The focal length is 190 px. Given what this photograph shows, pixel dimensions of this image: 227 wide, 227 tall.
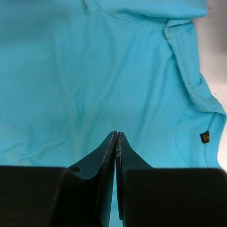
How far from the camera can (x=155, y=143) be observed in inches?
11.64

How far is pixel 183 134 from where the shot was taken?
0.294 m

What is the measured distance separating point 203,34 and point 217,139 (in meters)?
0.173

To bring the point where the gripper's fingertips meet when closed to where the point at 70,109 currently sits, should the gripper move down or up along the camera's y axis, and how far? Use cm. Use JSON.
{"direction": "up", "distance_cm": 2.5}

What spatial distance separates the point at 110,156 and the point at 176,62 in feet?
0.794

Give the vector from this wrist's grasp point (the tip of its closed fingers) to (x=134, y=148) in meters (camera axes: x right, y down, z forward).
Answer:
(0.031, 0.037, 0.147)

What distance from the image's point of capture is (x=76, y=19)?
29.6 cm

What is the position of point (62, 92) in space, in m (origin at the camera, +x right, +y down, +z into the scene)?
(-0.081, -0.032, 0.298)

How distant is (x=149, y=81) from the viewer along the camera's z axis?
294mm

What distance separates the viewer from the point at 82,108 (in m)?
0.298

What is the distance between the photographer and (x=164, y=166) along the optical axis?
0.297 metres

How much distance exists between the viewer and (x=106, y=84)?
0.296 meters

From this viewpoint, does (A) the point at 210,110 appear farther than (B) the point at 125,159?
Yes

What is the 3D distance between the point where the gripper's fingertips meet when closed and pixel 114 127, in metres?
0.148

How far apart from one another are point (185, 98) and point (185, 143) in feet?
0.240

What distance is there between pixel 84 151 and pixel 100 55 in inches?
6.13

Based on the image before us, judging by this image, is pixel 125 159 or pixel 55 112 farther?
pixel 55 112

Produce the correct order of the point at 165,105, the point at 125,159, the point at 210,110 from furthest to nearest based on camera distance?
the point at 165,105 > the point at 210,110 > the point at 125,159

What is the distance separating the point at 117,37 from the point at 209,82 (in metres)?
0.166

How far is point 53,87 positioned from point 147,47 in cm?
16.3

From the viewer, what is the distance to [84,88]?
297 mm

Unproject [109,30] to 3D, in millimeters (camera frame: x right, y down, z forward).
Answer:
(-7, -132, 295)

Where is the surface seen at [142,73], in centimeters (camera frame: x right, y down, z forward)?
(4.7, -6.4, 29.4)

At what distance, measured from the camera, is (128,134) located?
0.972 feet

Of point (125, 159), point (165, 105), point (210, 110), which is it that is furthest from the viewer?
point (165, 105)

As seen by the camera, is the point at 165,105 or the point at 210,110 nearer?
the point at 210,110

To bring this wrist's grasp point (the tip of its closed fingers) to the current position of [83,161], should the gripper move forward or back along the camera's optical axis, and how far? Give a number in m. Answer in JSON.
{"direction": "back", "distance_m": 0.061}
